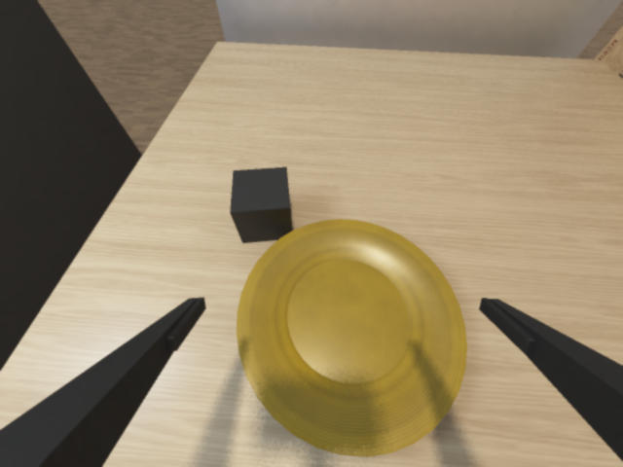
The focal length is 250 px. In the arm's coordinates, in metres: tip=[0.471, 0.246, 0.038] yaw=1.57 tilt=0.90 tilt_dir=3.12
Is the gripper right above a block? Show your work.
Block: at (261, 204)
Spot straight below the gripper: (324, 349)
Error right in the picture ≈ -0.055 m
Error up in the picture ≈ 0.104 m
Picture right, in the arm's axes = (cos(yaw), sin(yaw)) = (cos(1.57), sin(1.57)) = (0.001, 1.000)
Picture up, in the arm's axes = (-sin(yaw), cos(yaw)) = (-1.000, 0.001)
Move = error right · picture right + error up · picture up = -0.055 · (0.001, 1.000) + 0.104 · (-1.000, 0.001) = (-0.104, -0.055) m
New position = tip + move = (0.471, 0.246) + (-0.104, -0.055) = (0.367, 0.191) m
Length of the move = √((-0.104)² + (-0.055)²) = 0.118 m
Lined up (within 0.02 m)? 0.118 ≥ 0.02, so no
